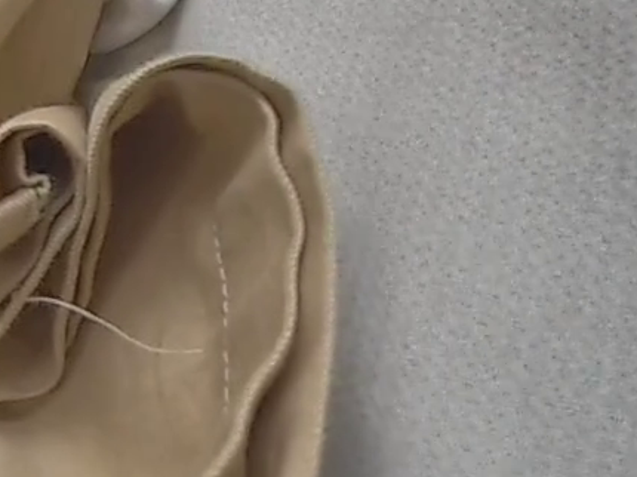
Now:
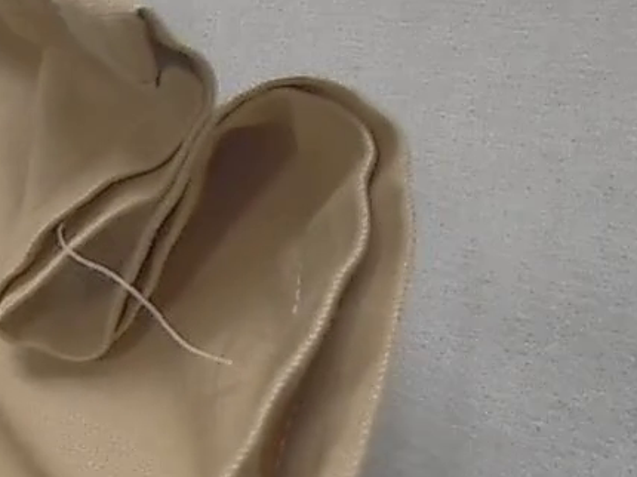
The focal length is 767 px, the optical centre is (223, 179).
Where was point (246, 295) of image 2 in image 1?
moved
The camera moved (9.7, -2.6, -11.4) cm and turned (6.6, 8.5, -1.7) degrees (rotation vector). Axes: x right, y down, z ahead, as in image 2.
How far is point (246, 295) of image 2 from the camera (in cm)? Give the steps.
In image 1: it moved, so can't triangulate
Depth ≈ 10.3 cm
